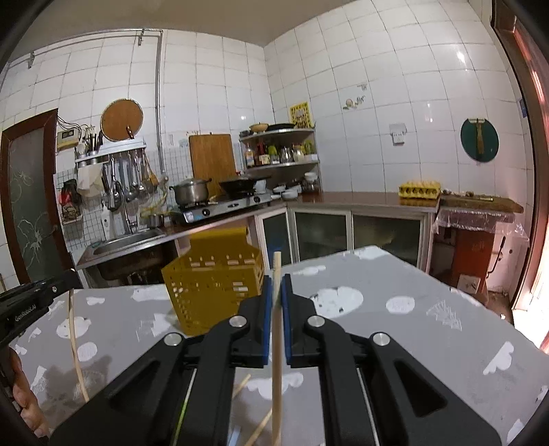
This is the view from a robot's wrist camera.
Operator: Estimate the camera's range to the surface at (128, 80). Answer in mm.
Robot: Close to 1130 millimetres.
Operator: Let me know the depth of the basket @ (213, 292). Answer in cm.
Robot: 29.0 centimetres or so.
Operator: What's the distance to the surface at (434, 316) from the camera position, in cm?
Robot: Roughly 25.6 centimetres from the viewpoint.
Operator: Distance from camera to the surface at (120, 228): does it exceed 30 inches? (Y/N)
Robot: Y
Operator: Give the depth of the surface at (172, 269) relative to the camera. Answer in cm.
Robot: Its depth is about 30.3 centimetres.
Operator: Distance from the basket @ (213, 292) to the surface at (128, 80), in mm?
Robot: Estimated: 1941 millimetres.
